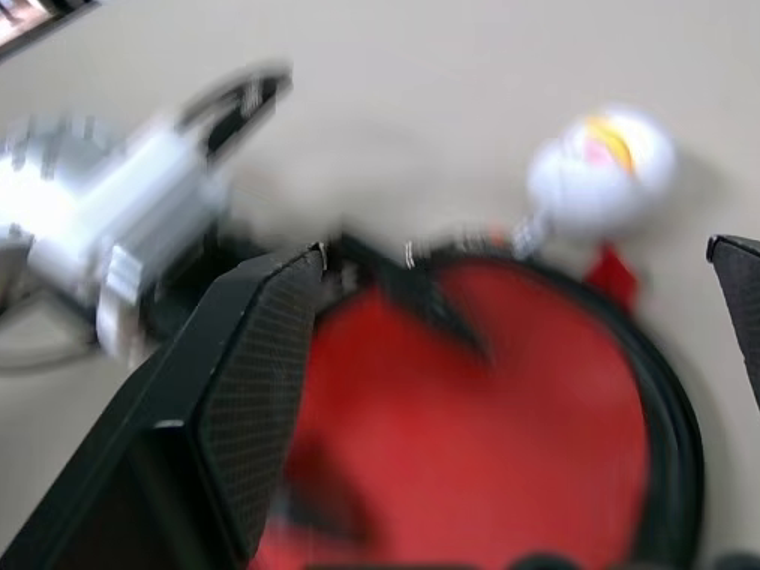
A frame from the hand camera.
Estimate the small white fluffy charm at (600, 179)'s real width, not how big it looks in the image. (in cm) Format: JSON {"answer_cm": 6.4}
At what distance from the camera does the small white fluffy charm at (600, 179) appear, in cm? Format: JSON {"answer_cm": 24.4}
